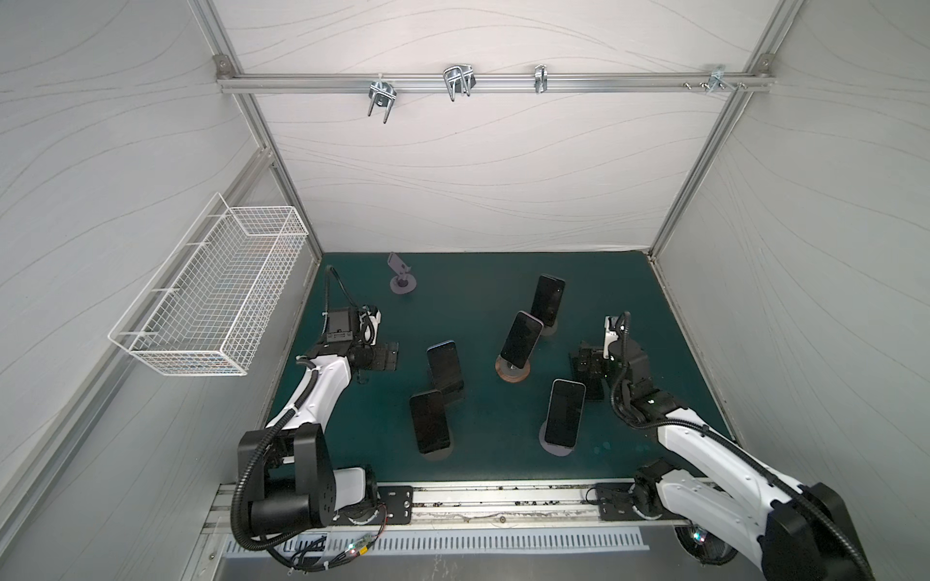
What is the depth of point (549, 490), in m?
0.784
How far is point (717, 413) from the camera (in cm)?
89.0
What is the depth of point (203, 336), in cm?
65.6
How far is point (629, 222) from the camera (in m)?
1.202
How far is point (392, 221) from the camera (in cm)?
118.2
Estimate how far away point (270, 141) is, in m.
0.938
